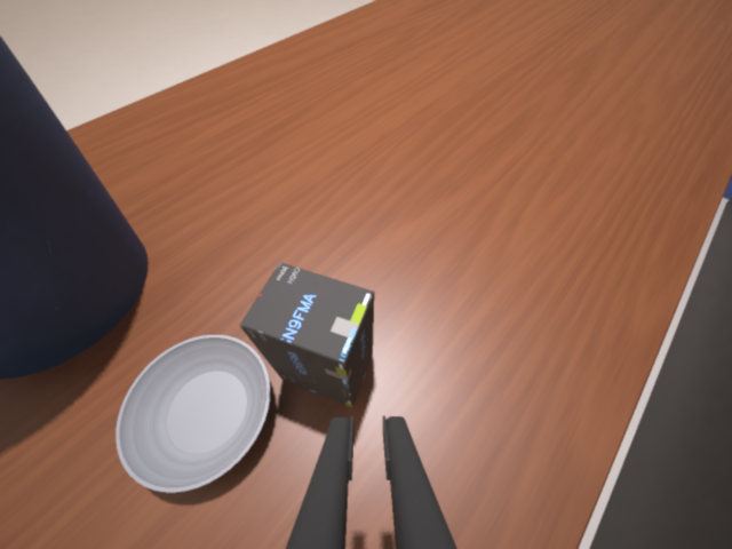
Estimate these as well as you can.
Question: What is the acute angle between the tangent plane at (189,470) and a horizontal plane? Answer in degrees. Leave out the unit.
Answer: 42

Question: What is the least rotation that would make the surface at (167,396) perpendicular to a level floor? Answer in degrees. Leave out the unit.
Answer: 53

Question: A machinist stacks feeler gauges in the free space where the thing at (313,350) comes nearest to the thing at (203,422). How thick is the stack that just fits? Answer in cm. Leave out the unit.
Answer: 0.5

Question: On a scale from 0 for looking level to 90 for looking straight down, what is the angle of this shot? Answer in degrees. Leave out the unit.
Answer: 56

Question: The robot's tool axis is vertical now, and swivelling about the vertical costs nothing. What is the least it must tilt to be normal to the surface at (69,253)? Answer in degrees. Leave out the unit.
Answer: 84

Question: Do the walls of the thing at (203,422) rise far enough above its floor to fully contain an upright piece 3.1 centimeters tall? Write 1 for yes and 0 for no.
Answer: 0

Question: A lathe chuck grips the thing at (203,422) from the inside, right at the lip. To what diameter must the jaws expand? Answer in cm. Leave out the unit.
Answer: 9.8

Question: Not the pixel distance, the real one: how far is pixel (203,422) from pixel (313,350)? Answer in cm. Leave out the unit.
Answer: 13.7

